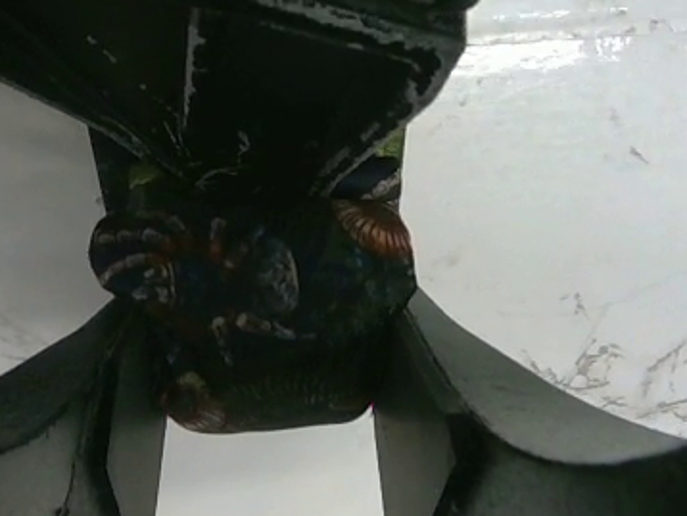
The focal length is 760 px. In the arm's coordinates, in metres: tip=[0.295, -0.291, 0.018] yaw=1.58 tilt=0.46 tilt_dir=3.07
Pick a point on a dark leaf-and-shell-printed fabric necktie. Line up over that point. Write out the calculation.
Dark leaf-and-shell-printed fabric necktie: at (269, 305)
Where the gripper would land: (269, 274)
Gap right in the picture ≈ -0.001 m
Gap up in the picture ≈ 0.021 m, ignoring height (the point only appears below the landing spot because of the viewpoint)
Picture right, in the arm's axes = (cos(yaw), sin(yaw)) = (cos(1.58), sin(1.58)) = (-0.009, 1.000)
Picture up, in the arm's axes = (-sin(yaw), cos(yaw)) = (-1.000, -0.009)
Move = gap right × picture right + gap up × picture up = -0.001 × (-0.009, 1.000) + 0.021 × (-1.000, -0.009) = (-0.021, -0.001) m
Target = tip + move = (0.295, -0.291) + (-0.021, -0.001) = (0.274, -0.292) m
Length of the move = √((-0.021)² + (-0.001)²) = 0.021 m
Lined up to begin with (within 0.02 m)? 0.021 ≥ 0.02, so no
